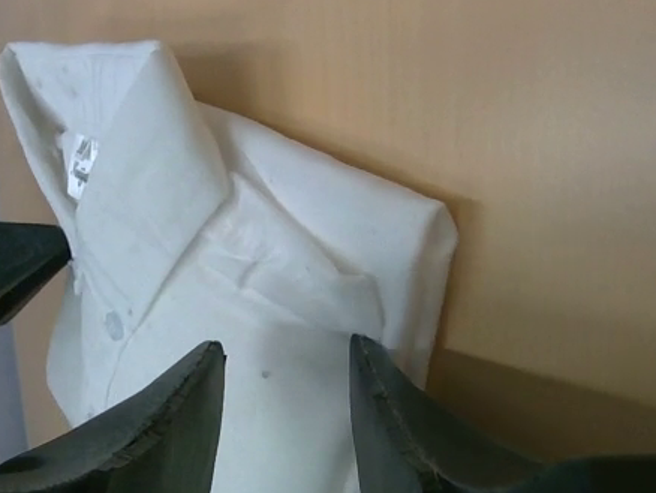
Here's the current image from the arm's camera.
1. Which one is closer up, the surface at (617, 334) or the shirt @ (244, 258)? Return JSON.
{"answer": "surface at (617, 334)"}
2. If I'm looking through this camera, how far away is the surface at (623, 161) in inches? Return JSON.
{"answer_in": 3.7}
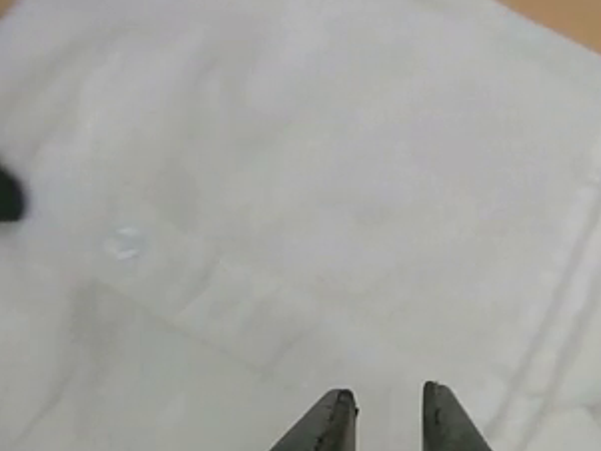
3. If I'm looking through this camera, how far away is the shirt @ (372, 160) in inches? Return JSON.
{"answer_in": 12.4}
